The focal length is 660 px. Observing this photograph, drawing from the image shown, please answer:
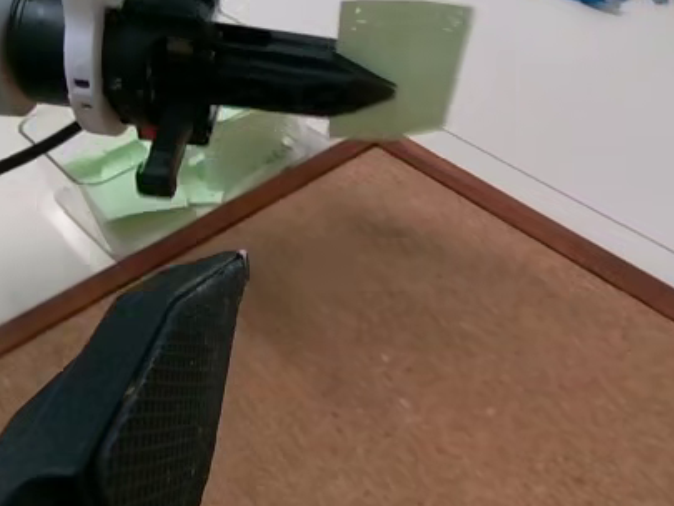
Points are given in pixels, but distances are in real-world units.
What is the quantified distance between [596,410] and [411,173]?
18.1 centimetres

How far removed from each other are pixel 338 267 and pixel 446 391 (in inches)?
3.63

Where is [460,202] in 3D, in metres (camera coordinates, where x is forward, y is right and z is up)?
(0.367, 0.070, 0.029)

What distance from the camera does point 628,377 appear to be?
0.894 feet

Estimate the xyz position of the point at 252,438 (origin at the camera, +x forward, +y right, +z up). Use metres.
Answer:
(0.273, -0.034, -0.075)

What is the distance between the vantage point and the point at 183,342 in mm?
78

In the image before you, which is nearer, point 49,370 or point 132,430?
point 132,430

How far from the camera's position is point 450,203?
367 millimetres

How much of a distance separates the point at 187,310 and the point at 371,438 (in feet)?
0.661

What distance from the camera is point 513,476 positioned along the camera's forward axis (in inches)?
9.75

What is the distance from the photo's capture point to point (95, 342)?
7.3cm

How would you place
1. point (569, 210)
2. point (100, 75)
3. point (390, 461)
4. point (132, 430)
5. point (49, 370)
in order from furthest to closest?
1. point (569, 210)
2. point (49, 370)
3. point (390, 461)
4. point (100, 75)
5. point (132, 430)

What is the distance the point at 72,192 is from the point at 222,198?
97mm

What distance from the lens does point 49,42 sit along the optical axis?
23.8 centimetres

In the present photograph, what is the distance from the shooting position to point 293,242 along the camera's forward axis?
0.357 m

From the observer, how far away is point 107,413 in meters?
0.064

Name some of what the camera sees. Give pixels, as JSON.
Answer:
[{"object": "clear box", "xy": [127, 227]}]

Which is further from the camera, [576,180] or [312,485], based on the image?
[576,180]
